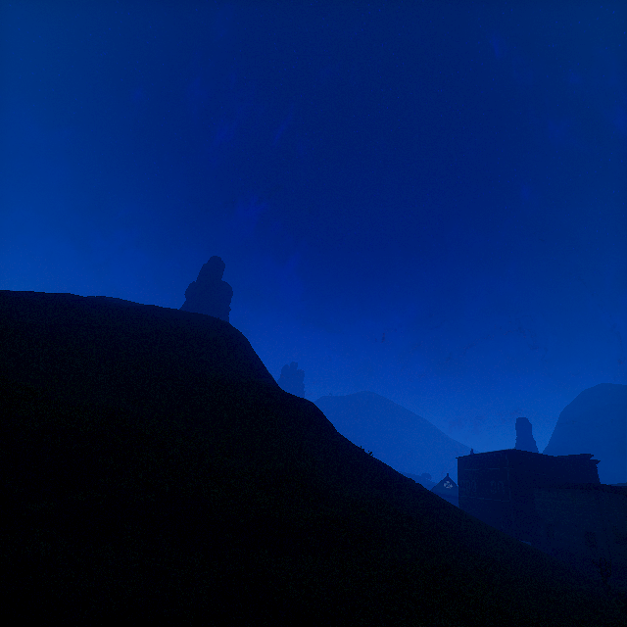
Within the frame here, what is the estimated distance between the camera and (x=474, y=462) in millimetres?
51406

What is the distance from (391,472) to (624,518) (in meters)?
22.1

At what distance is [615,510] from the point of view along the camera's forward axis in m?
30.6

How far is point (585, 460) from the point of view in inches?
1754

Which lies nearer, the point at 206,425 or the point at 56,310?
the point at 206,425

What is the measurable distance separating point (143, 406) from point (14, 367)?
7204 mm

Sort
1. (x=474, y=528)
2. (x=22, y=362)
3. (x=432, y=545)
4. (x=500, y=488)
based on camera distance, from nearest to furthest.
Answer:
1. (x=22, y=362)
2. (x=432, y=545)
3. (x=474, y=528)
4. (x=500, y=488)

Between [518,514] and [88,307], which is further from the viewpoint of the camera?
[518,514]

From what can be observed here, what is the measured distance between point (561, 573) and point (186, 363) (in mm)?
33693

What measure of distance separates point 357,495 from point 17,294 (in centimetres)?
3743

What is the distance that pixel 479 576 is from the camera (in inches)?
653

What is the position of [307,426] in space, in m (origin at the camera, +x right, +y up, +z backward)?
(-0.58, -10.30, -28.53)

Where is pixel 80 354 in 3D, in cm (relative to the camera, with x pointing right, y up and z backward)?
(-1717, -300, -2314)

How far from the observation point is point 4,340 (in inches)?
779

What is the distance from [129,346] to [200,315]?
72.5 feet

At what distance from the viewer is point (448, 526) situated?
26.5 meters

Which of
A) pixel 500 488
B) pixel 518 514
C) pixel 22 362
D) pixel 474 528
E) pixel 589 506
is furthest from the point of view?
pixel 500 488

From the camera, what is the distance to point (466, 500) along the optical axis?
5194 centimetres

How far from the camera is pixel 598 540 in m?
30.3

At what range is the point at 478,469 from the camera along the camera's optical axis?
163ft

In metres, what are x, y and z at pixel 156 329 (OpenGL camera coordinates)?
(-17.35, -1.78, -34.59)

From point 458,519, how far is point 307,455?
16962mm

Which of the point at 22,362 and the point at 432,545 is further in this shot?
the point at 432,545
